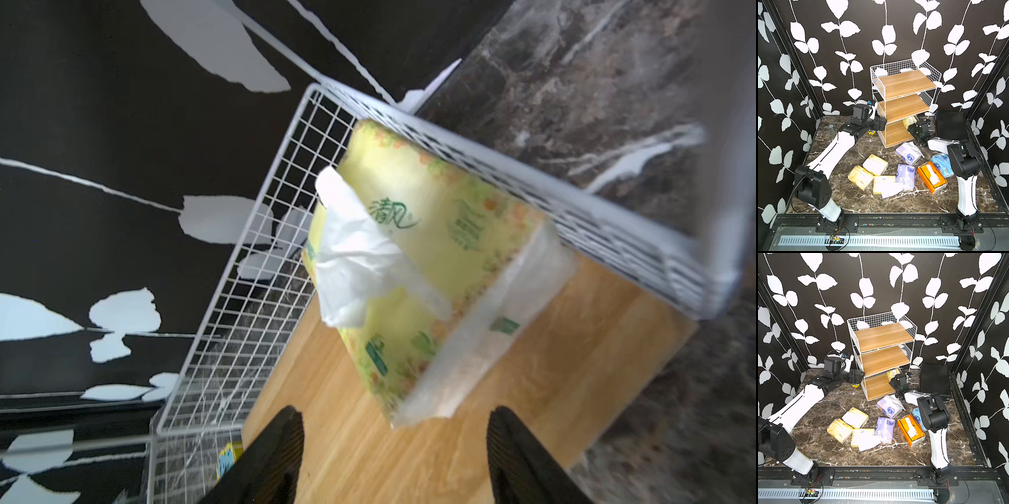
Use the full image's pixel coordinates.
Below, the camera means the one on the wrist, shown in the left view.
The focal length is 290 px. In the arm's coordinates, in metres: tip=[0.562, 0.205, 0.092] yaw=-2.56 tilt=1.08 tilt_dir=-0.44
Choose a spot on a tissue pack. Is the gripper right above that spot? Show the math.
Tissue pack: pixel (452, 235)
Spot straight below the gripper: (497, 404)
Gap right in the image ≈ 0.019 m (measured parallel to the ground, though from here the point appears left of the landing spot)
Gap up in the image ≈ 0.058 m
Image right, in the arm's axes = (cos(yaw), sin(yaw)) = (cos(-2.56), sin(-2.56)) = (-0.836, -0.549)
Image up, in the arm's axes = (-sin(yaw), cos(yaw)) = (0.549, -0.836)
Move = gap right · image right + gap up · image up = 0.019 · (-0.836, -0.549) + 0.058 · (0.549, -0.836) = (0.016, -0.059) m
Goal = tip + move = (0.562, 0.205) + (0.016, -0.059) = (0.578, 0.146) m
Length of the move = √(0.016² + (-0.059)²) = 0.061 m
Lined up (within 0.02 m)? 0.061 ≥ 0.02, so no
